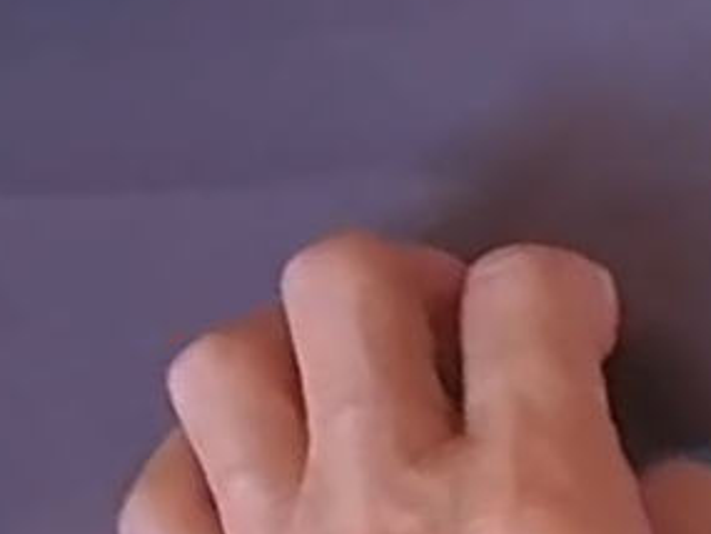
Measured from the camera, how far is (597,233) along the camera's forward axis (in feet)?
0.971

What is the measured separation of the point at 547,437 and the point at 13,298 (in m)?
0.115

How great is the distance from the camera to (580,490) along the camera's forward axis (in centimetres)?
22.7

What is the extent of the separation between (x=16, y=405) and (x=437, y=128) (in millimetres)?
90

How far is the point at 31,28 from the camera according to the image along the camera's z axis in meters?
0.313

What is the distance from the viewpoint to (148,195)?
0.305 metres

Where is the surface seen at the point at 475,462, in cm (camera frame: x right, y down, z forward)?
(1.7, 2.8, 23.2)

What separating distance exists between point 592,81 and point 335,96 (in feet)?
0.157

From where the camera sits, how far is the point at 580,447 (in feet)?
0.756

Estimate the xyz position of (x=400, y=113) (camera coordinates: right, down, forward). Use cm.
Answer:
(0.8, -2.8, 30.5)

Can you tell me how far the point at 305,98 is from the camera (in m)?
0.308

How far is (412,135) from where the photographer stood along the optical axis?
0.304 metres

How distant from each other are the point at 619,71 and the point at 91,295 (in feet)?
0.346

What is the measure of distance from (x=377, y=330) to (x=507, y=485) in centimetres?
3.3

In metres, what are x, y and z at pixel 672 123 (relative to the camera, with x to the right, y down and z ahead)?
(0.059, -0.027, 0.303)

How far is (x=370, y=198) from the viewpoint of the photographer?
301mm

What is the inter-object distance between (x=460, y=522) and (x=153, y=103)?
118 mm

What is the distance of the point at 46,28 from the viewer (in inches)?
12.34
